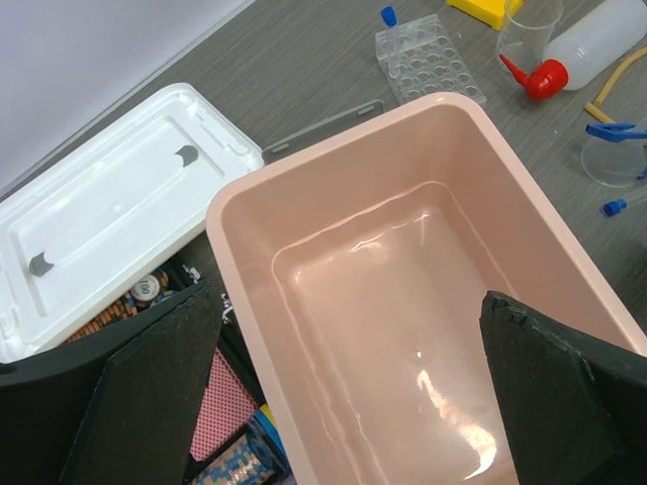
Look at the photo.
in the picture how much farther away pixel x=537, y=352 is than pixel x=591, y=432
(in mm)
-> 23 millimetres
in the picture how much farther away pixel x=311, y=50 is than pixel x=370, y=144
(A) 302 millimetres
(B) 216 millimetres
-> (B)
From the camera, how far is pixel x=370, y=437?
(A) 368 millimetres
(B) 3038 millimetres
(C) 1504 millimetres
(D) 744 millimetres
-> (A)
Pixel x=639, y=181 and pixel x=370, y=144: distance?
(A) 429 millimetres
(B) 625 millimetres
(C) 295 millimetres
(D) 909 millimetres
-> (C)
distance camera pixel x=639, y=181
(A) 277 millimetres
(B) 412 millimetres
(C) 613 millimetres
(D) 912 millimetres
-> (B)
